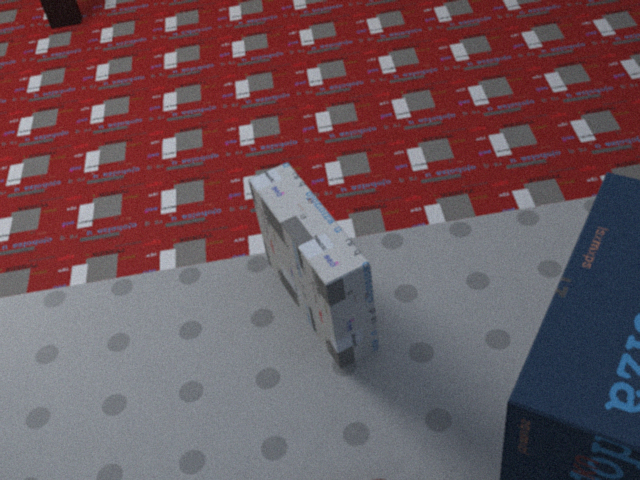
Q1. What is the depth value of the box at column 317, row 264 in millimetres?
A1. 391 millimetres

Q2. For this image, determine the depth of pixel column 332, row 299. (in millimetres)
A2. 391 millimetres

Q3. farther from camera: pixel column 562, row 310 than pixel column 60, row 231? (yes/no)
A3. no

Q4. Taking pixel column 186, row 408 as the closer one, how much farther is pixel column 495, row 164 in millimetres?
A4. 1412 millimetres

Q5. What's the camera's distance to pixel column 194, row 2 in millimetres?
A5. 2503 millimetres

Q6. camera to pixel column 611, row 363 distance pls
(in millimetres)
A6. 223 millimetres

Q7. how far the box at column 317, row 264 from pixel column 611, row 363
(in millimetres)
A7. 188 millimetres

